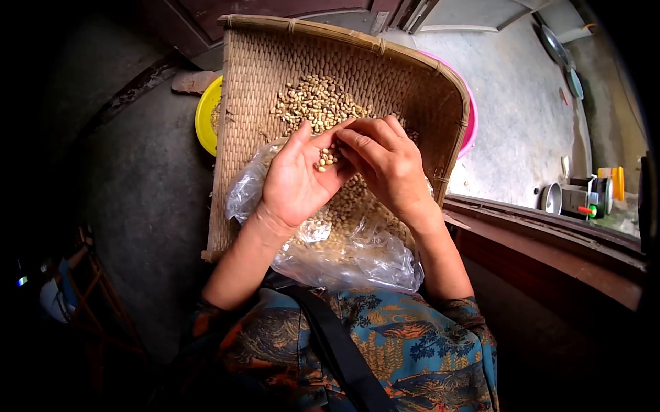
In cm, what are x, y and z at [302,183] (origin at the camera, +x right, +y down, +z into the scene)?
(-3.5, -2.6, 25.0)

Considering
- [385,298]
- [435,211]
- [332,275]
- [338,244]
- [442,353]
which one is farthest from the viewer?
[338,244]

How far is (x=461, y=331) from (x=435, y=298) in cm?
12.8

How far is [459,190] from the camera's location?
37.15 inches

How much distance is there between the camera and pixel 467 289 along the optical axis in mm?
277

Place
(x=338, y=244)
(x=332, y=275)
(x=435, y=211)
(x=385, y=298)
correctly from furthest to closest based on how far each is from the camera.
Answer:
(x=338, y=244) → (x=332, y=275) → (x=435, y=211) → (x=385, y=298)

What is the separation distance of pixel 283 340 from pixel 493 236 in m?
0.442

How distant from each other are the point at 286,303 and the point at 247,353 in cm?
7.3

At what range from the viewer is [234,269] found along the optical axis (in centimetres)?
25.3

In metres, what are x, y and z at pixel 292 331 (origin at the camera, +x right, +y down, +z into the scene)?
(-0.039, 0.125, 0.180)

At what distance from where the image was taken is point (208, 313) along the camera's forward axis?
23.6 cm

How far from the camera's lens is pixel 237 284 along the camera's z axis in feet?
0.834

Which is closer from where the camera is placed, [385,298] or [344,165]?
[385,298]

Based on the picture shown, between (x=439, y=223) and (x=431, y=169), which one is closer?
(x=439, y=223)

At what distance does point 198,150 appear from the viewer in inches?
30.84

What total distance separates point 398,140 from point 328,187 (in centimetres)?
10.1

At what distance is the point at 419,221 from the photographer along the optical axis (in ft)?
0.791

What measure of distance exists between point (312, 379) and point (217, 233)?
318 millimetres

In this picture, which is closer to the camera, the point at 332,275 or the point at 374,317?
the point at 374,317

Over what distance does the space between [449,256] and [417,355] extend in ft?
0.505

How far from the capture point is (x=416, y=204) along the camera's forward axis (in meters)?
0.232

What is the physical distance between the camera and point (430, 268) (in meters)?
0.275

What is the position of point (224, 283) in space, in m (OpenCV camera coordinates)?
(-0.149, 0.109, 0.254)
